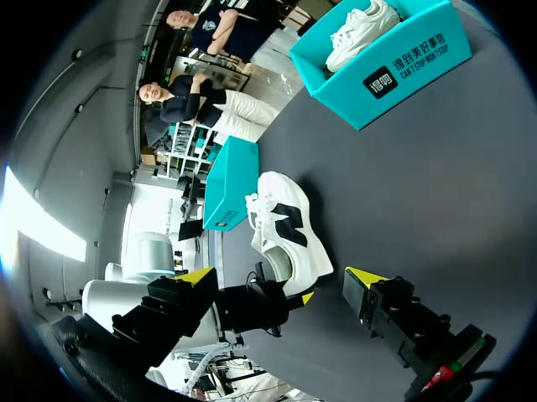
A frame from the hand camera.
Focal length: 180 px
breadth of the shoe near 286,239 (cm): 12.6
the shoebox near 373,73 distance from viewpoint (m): 0.195
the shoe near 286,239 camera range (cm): 31.9
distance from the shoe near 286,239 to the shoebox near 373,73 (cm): 33.3
